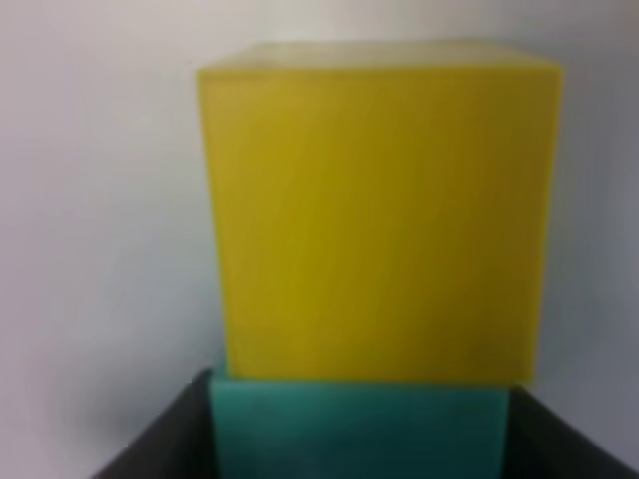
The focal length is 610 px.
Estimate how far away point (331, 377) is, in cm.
9.4
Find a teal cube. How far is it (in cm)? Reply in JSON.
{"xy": [359, 429], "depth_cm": 9.7}
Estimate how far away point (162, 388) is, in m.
0.138
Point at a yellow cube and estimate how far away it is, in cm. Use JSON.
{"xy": [379, 209], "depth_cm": 8.4}
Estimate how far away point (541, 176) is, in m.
0.082
